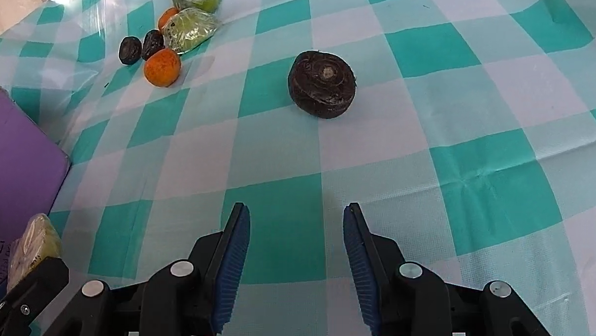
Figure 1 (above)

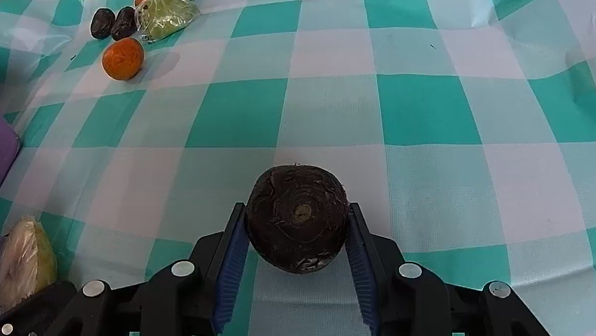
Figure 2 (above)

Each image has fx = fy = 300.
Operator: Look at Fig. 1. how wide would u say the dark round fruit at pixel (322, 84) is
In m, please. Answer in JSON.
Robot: {"estimate_m": 0.041}
